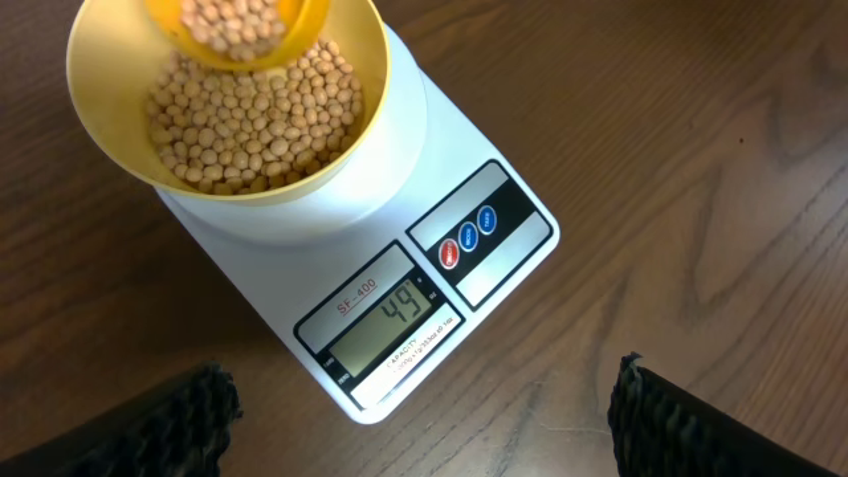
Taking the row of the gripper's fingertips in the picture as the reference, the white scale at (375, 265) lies above it.
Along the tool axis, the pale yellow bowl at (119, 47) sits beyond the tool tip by 114 millimetres.
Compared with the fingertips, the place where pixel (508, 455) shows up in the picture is lower.
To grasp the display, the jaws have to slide left.
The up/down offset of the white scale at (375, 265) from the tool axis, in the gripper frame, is 35 millimetres down.
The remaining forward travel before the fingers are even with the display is 108 millimetres.
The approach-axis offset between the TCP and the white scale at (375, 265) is 119 millimetres.
